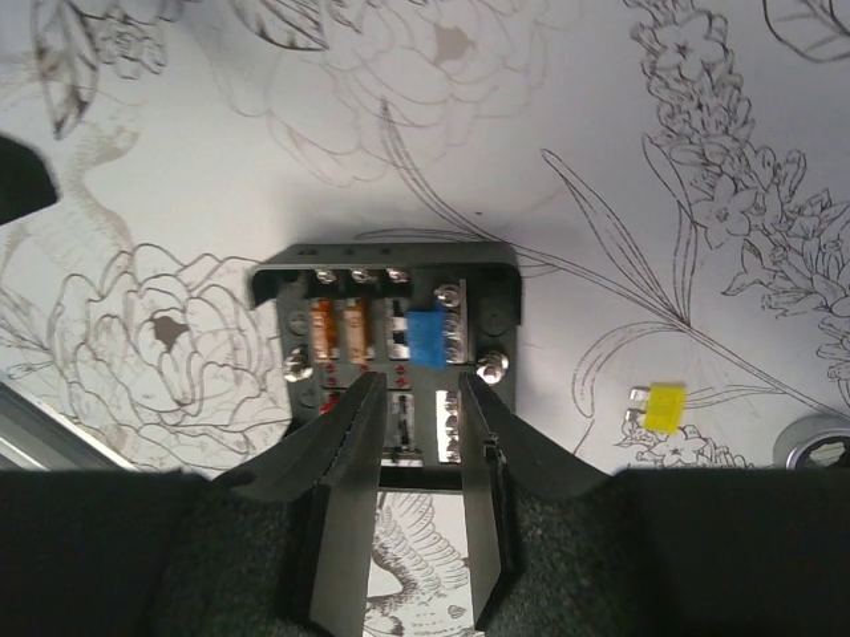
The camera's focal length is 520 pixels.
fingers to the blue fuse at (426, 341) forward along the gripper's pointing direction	0.02m
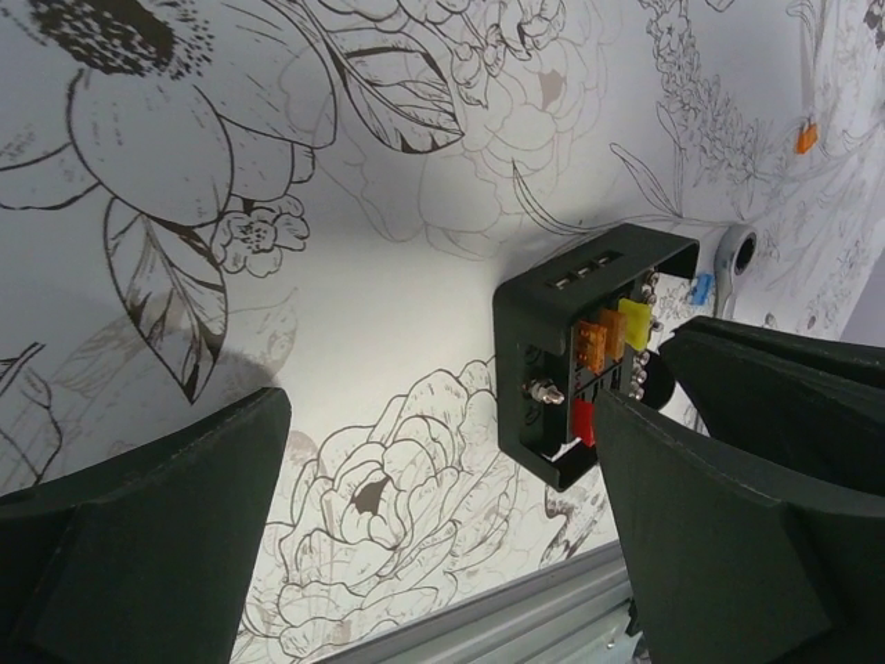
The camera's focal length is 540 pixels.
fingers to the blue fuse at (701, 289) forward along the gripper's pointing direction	0.14m
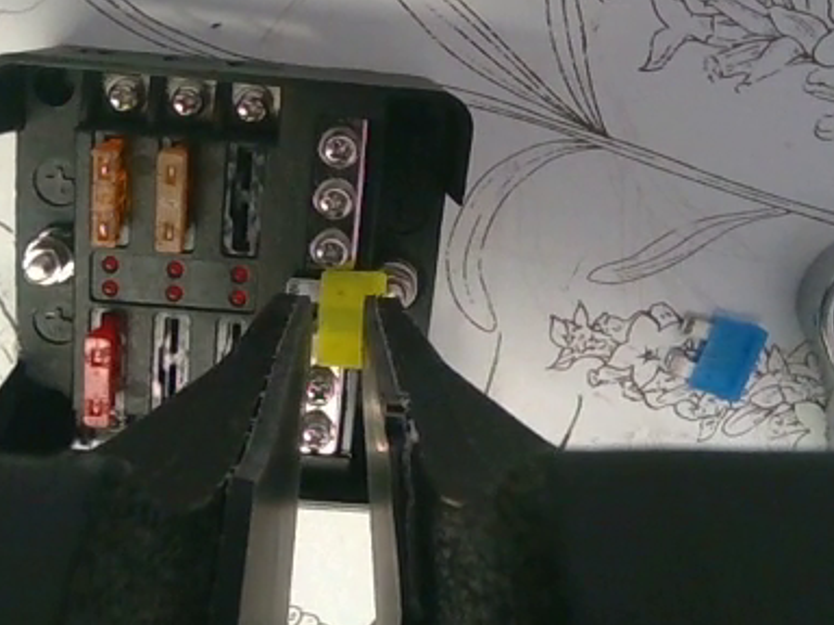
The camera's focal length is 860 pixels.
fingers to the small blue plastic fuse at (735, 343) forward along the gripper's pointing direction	0.02m
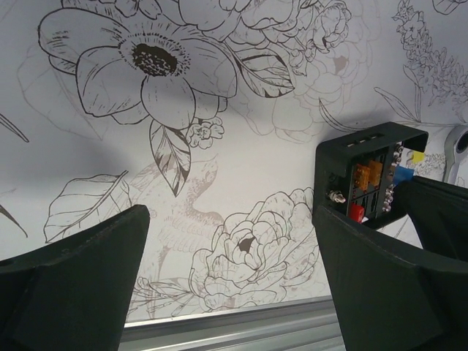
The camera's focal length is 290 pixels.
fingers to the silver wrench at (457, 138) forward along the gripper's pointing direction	0.14m
